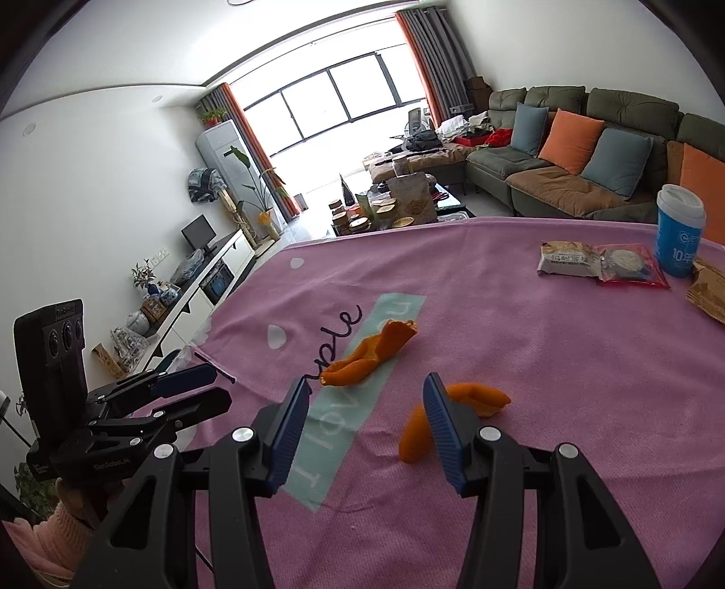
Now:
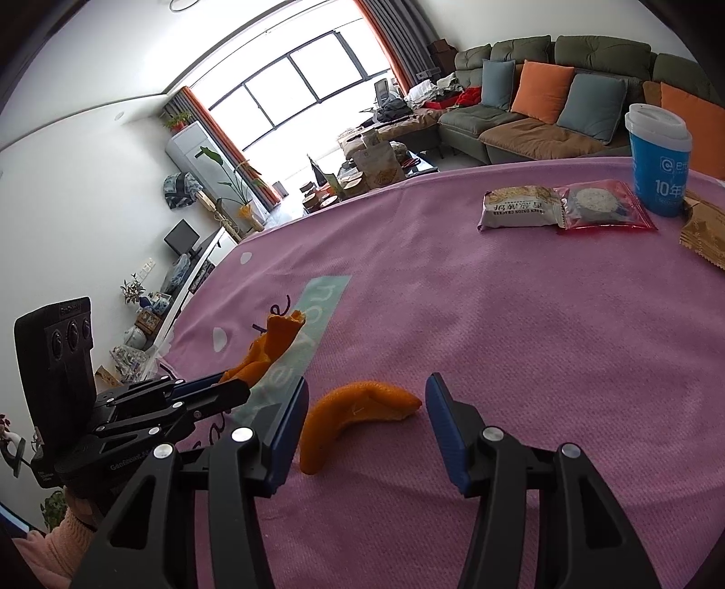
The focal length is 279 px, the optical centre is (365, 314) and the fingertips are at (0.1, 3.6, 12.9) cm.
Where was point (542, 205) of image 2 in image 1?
[587, 260]
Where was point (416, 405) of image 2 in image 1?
[503, 404]
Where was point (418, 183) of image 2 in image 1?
[481, 223]
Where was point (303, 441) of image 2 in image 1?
[404, 434]
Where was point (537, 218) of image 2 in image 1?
[583, 270]
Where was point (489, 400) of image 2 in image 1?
[555, 402]
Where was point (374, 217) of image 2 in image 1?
[442, 247]
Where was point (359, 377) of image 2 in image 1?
[448, 382]
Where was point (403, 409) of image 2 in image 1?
[495, 407]
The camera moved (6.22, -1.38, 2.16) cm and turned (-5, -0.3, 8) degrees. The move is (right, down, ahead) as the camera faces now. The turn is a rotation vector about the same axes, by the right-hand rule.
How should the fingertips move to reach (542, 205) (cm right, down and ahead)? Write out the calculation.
Same point in image 1: (587, 260)
Lens distortion: too large to triangulate
Depth by eye ≈ 15.0 cm
Right of the camera ≈ 12.0 cm
Down from the camera ≈ -7.4 cm
Offset = (right, down, depth) − fingertips = (12.0, -7.4, 15.0) − (0.1, 3.6, 12.9) = (11.9, -11.0, 2.1) cm
Between the fingers? no
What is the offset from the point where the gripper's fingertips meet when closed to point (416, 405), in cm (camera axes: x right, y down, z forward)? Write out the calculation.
Same point in image 1: (503, 404)
Lens distortion: too large to triangulate
Depth by eye ≈ 11.5 cm
Right of the camera ≈ 2.2 cm
Down from the camera ≈ 3.9 cm
Offset = (right, down, depth) − fingertips = (2.2, 3.9, 11.5) − (0.1, 3.6, 12.9) = (2.1, 0.3, -1.4) cm
Between the fingers? maybe
